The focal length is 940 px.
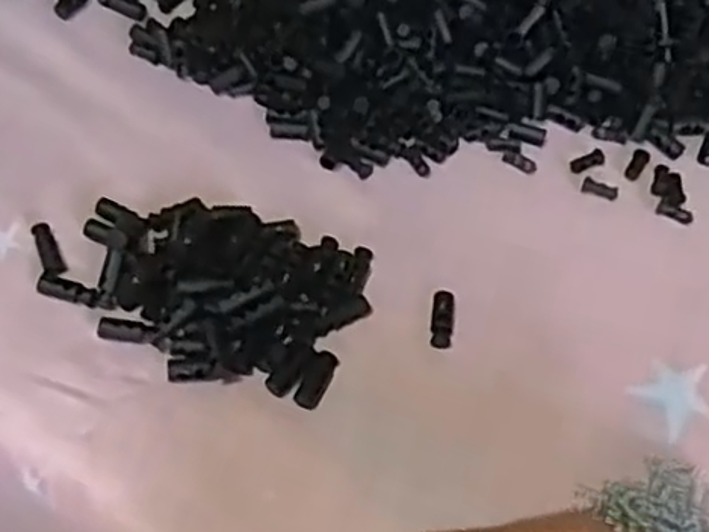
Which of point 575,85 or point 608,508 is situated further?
point 575,85

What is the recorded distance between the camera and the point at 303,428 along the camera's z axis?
0.372 meters

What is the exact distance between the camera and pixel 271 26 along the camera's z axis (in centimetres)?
47.1

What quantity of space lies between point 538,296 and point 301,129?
0.465 ft

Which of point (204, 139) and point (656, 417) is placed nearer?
point (656, 417)

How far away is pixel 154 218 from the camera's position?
42.4 centimetres

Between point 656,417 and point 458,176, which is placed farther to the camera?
point 458,176

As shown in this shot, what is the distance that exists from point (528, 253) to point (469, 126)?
7.8cm

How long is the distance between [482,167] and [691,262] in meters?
0.106

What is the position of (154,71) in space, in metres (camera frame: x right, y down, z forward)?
(-0.104, -0.101, 0.487)

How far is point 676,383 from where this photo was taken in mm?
392

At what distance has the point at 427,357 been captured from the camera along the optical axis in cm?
39.1

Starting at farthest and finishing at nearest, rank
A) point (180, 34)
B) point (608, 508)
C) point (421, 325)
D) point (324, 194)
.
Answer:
point (180, 34) > point (324, 194) > point (421, 325) > point (608, 508)

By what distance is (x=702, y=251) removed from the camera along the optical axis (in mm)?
432

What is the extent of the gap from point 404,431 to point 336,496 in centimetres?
3.8

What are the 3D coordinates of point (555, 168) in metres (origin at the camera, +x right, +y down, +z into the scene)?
(0.098, -0.047, 0.457)

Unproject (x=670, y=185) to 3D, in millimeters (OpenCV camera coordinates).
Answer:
(152, -39, 453)

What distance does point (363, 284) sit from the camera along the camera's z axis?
0.409 m

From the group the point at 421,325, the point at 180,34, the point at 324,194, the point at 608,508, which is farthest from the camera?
the point at 180,34

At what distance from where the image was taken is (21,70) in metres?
0.479

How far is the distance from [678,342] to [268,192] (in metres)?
0.193

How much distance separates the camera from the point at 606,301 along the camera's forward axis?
41.3 centimetres

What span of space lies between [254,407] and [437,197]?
0.137 meters
